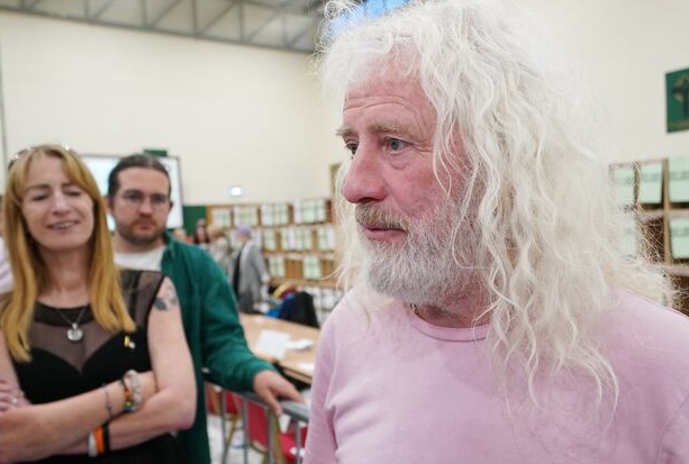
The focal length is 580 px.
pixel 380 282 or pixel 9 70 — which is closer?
pixel 380 282

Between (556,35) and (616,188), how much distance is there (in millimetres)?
285

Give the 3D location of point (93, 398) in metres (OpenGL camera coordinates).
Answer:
(-0.64, -0.43, -1.48)

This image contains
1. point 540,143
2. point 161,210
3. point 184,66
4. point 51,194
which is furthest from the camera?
point 184,66

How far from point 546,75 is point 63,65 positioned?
12.3 m

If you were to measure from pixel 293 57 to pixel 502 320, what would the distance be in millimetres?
14058

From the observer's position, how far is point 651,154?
823 cm

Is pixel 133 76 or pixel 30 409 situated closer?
pixel 30 409

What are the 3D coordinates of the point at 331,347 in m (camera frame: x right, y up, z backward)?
(-0.03, -0.23, -1.13)

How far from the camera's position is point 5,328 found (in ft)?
5.01

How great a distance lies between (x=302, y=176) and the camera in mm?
14281

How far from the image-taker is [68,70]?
11391mm

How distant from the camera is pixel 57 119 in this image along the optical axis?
443 inches

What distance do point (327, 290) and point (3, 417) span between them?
8670 mm

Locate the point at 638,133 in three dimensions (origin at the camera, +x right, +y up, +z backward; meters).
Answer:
(4.21, 1.41, -8.37)

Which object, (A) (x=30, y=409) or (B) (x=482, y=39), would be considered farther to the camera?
(A) (x=30, y=409)

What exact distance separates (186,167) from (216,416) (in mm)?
8548

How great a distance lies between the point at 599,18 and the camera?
28.6 feet

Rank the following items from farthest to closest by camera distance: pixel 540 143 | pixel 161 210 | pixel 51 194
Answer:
pixel 161 210 → pixel 51 194 → pixel 540 143

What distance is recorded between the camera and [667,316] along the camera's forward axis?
0.82m

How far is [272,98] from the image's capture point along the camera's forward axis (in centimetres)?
1386

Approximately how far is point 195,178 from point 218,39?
10.2 ft

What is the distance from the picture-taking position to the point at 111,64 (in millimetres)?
11898
